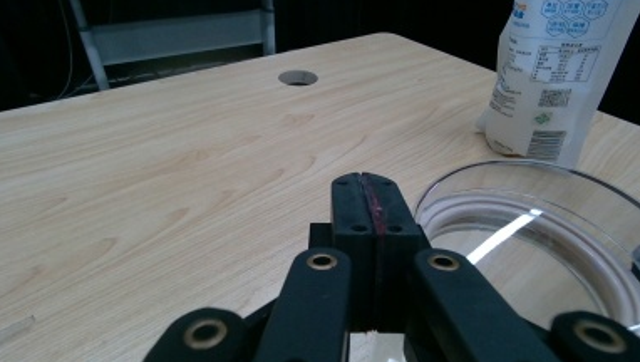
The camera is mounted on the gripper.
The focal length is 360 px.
farther item, the spot at pixel (57, 334) vs the spot at pixel (414, 93): the spot at pixel (414, 93)
farther item, the spot at pixel (411, 51) vs the spot at pixel (258, 9): the spot at pixel (258, 9)
farther item, the spot at pixel (273, 34) vs the spot at pixel (567, 36): the spot at pixel (273, 34)
the spot at pixel (583, 56) depth from viewpoint: 25.7 centimetres
the spot at pixel (583, 56)–the spot at pixel (273, 34) distance: 158.9 centimetres
